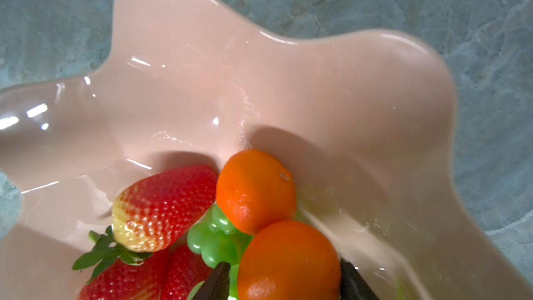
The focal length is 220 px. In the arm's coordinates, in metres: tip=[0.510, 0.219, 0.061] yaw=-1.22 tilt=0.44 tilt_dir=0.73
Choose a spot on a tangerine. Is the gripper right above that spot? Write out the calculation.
Tangerine: pixel (286, 294)
Going straight down, the gripper lands at: (280, 275)
Error right in the picture: about 0.005 m
Error up in the picture: about 0.004 m
Picture right, in the arm's axes = (cos(yaw), sin(yaw)) = (cos(-1.22), sin(-1.22)) = (0.344, -0.939)
Picture up, in the arm's axes = (-sin(yaw), cos(yaw)) = (0.939, 0.344)
Move = error right * picture right + error up * picture up = 0.005 * (0.344, -0.939) + 0.004 * (0.939, 0.344) = (0.005, -0.003) m
New position = tip + move = (0.510, 0.219) + (0.005, -0.003) = (0.515, 0.216) m
Distance to move = sqrt(0.005^2 + (-0.003)^2) = 0.006 m
Lined up (within 0.02 m)? 0.006 < 0.02, so yes
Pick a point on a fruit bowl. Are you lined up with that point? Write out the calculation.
Fruit bowl: pixel (199, 58)
Going straight down, the gripper lands at: (280, 275)
Error right in the picture: about -0.037 m
Error up in the picture: about 0.088 m
Picture right, in the arm's axes = (cos(yaw), sin(yaw)) = (cos(-1.22), sin(-1.22)) = (0.344, -0.939)
Picture up, in the arm's axes = (-sin(yaw), cos(yaw)) = (0.939, 0.344)
Move = error right * picture right + error up * picture up = -0.037 * (0.344, -0.939) + 0.088 * (0.939, 0.344) = (0.070, 0.065) m
New position = tip + move = (0.510, 0.219) + (0.070, 0.065) = (0.580, 0.284) m
Distance to move = sqrt(0.070^2 + 0.065^2) = 0.096 m
Lined up (within 0.02 m)? 0.096 >= 0.02, so no
